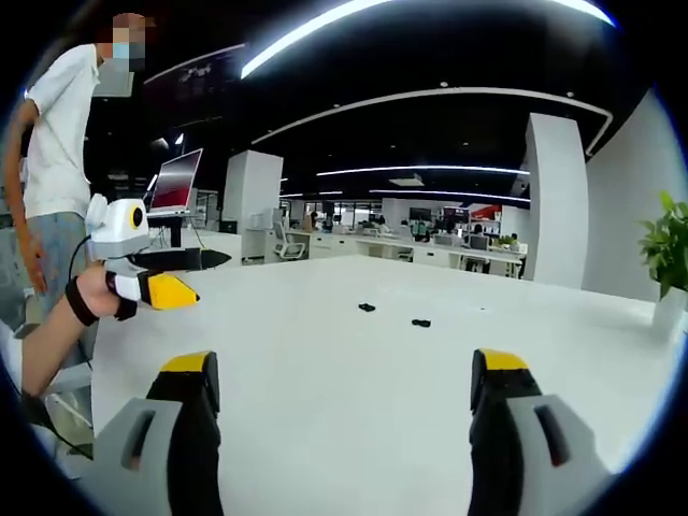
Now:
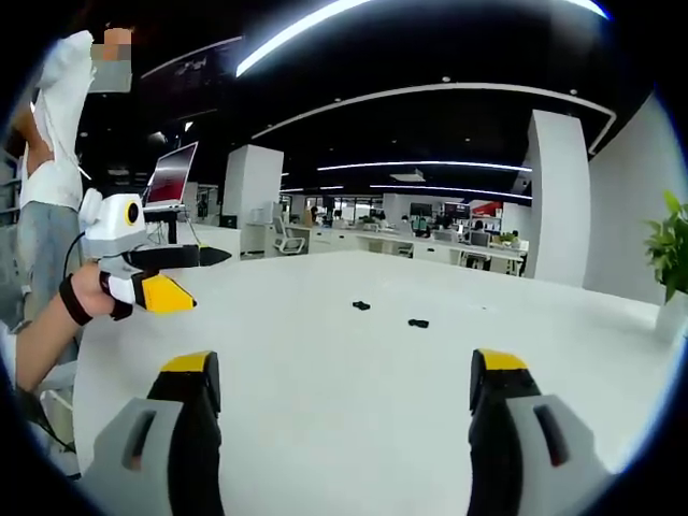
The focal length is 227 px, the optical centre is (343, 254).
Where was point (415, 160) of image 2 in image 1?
[414, 165]
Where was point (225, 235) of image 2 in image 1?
[226, 241]
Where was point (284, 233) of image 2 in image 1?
[284, 239]
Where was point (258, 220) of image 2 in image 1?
[258, 226]
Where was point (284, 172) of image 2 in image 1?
[283, 177]
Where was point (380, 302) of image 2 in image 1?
[383, 304]
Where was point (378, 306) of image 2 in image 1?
[382, 308]
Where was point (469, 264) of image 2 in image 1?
[468, 268]
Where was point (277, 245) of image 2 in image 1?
[278, 250]
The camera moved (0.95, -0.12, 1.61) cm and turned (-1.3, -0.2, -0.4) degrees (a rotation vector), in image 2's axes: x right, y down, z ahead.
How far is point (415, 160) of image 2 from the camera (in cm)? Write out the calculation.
Match in image 1: (414, 165)
Lens distortion: too large to triangulate
Estimated depth ≈ 443.4 cm
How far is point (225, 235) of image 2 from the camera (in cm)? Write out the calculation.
Match in image 1: (226, 241)
Lens distortion: too large to triangulate
Estimated depth ≈ 191.6 cm
